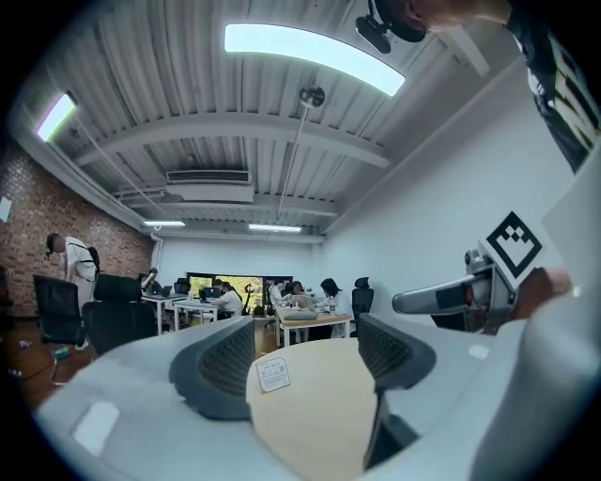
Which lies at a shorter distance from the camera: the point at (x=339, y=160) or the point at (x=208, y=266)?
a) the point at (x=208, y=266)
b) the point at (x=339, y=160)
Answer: b
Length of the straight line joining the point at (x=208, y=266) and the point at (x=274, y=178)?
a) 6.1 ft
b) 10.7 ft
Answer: b
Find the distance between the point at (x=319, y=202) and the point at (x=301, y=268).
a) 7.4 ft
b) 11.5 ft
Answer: a
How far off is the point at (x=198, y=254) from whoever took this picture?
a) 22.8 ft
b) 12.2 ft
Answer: b
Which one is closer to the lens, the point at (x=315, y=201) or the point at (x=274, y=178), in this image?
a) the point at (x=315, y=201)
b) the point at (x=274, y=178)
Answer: b
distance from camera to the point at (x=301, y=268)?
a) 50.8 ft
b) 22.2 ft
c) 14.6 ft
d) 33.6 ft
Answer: c
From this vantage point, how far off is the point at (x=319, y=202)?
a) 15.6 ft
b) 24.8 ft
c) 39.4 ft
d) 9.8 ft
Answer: d
